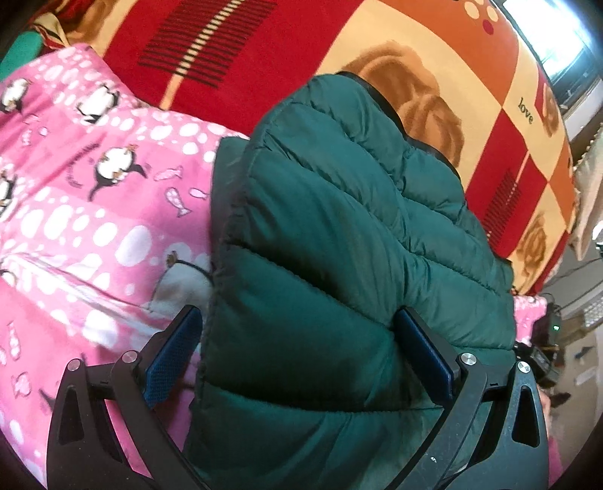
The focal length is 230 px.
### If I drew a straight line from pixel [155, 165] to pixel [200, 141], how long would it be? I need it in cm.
About 4.6 cm.

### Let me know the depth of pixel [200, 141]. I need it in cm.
About 16.4 cm.

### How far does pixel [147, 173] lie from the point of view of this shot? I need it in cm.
About 12.8 cm.

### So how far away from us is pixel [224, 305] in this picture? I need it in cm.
About 7.2 cm.

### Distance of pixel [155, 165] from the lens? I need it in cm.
About 13.4 cm.

